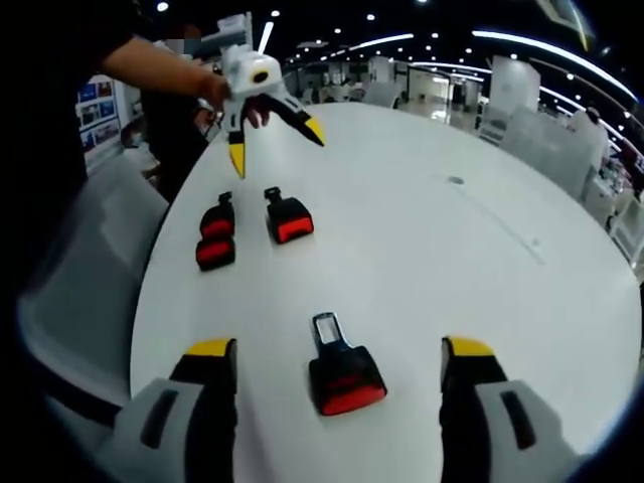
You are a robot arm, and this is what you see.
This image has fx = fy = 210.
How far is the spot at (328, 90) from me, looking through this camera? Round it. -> It's 456 cm away.
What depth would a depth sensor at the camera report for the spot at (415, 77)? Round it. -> Approximately 418 cm.
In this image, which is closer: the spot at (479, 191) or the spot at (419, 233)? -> Looks like the spot at (419, 233).
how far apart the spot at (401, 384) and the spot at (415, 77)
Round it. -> It's about 672 cm.
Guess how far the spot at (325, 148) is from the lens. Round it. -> Somewhere near 53 cm.
